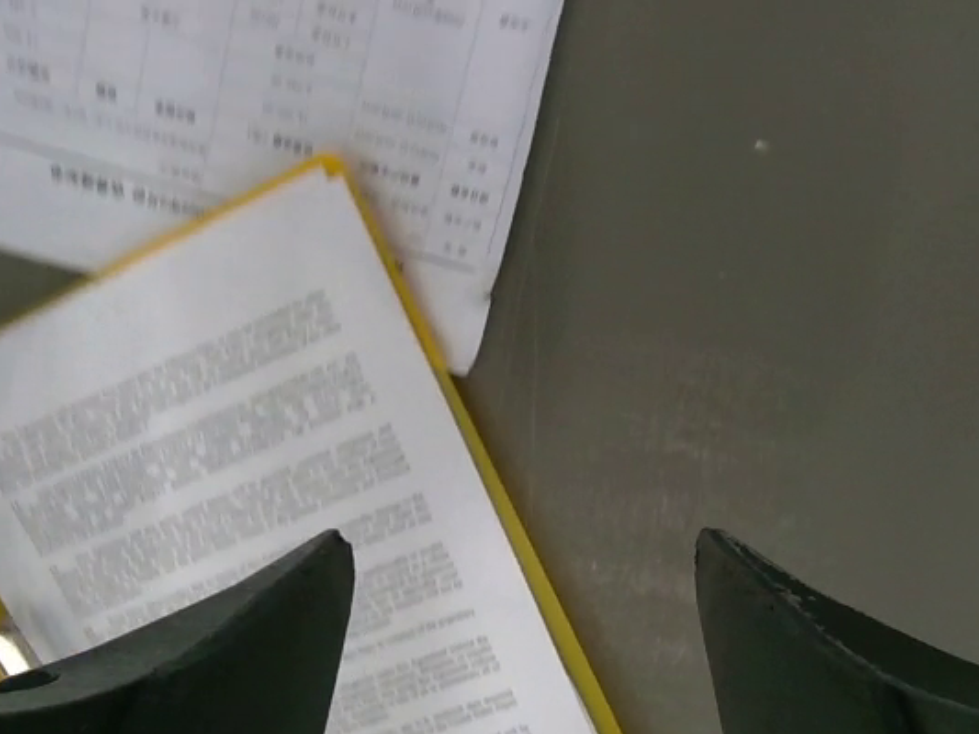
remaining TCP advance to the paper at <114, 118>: 7.4 inches
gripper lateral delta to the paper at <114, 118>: Left by 6.2 inches
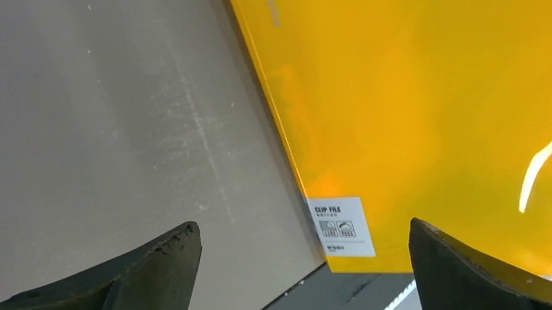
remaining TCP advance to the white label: 4.6 inches
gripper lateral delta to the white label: Right by 1.3 inches
